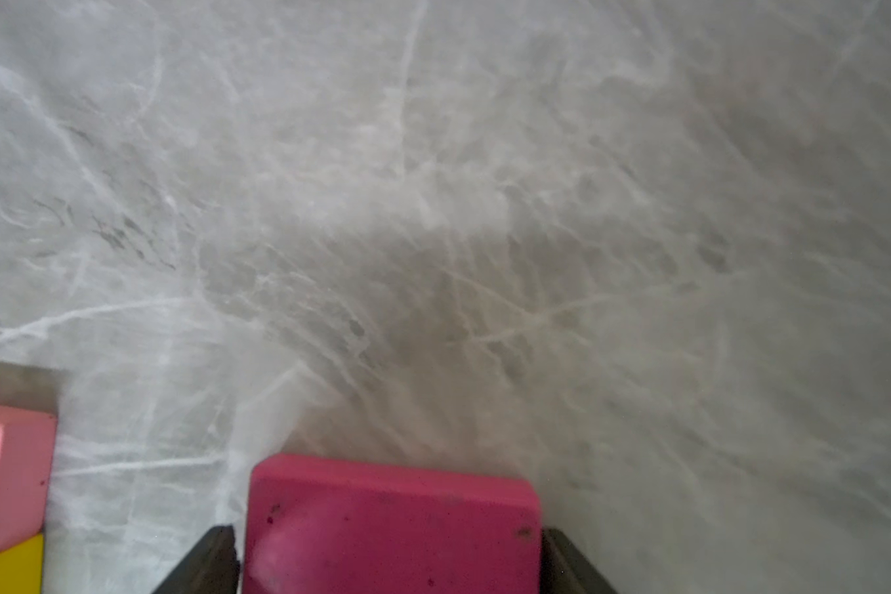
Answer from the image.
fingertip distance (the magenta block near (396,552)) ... 0.008 metres
